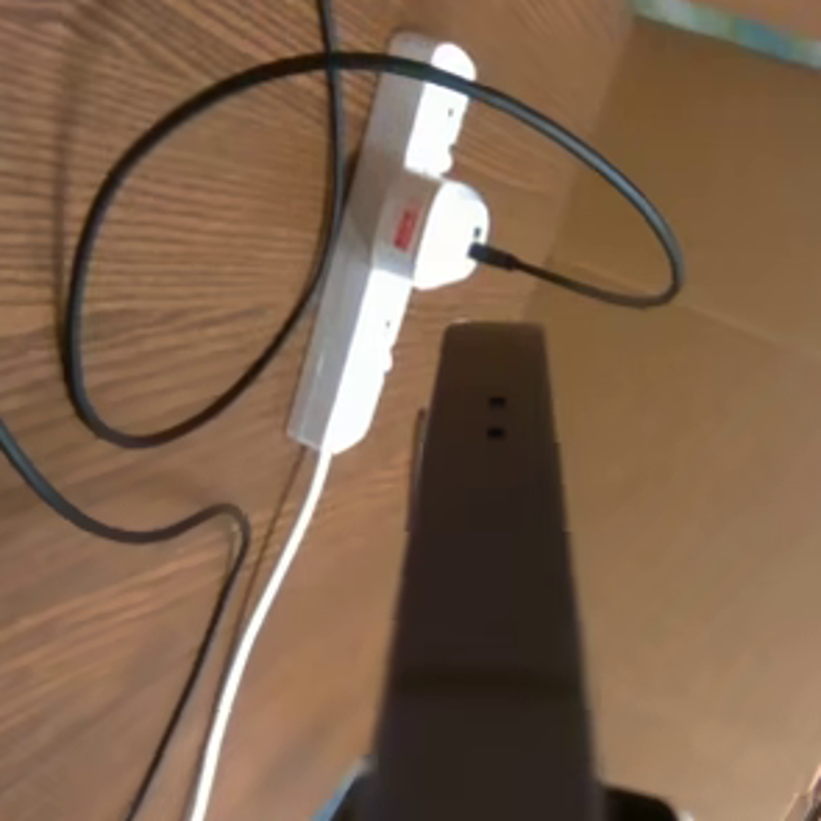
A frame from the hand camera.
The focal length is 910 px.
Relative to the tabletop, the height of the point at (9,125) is 0.0cm.
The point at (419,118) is 2.4cm above the tabletop.
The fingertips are 18.7cm off the tabletop.
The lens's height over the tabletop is 19.8cm.
